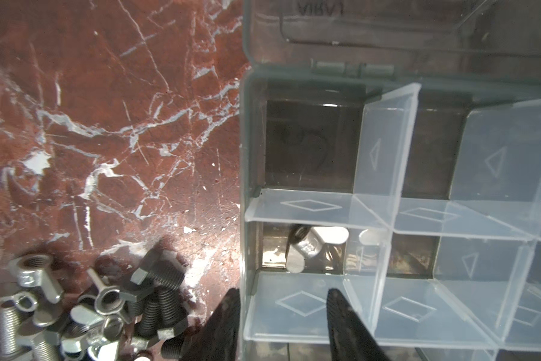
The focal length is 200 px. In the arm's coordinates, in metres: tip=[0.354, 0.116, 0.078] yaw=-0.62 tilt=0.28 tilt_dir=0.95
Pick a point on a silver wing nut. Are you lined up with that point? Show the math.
Silver wing nut: at (308, 246)
Where the gripper would land: (283, 233)
Gap right in the image ≈ 0.018 m
Gap up in the image ≈ -0.002 m
Image right, in the arm's axes = (cos(yaw), sin(yaw)) = (cos(-0.62), sin(-0.62)) = (0.814, -0.581)
Image up, in the arm's axes = (-sin(yaw), cos(yaw)) = (0.581, 0.814)
Move = gap right × image right + gap up × image up = 0.018 × (0.814, -0.581) + (-0.002) × (0.581, 0.814) = (0.013, -0.012) m
Goal = tip + move = (0.354, 0.116) + (0.013, -0.012) = (0.367, 0.104) m
Length of the move = √(0.013² + (-0.012)²) = 0.018 m
Lined up (within 0.02 m)? 0.018 < 0.02, so yes
